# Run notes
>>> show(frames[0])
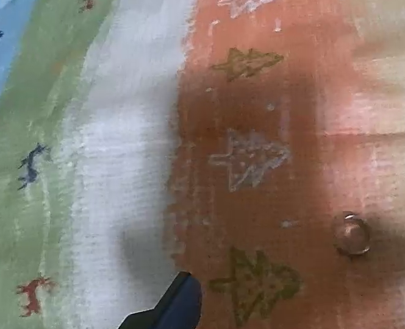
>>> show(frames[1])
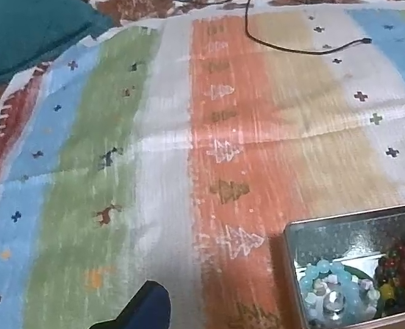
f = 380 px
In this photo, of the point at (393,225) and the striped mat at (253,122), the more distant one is the striped mat at (253,122).
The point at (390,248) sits 0.284 m from the camera.
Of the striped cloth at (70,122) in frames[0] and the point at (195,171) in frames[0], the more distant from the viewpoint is the striped cloth at (70,122) in frames[0].
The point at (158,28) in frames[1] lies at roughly 0.722 m from the camera.
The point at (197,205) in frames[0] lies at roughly 0.189 m from the camera.
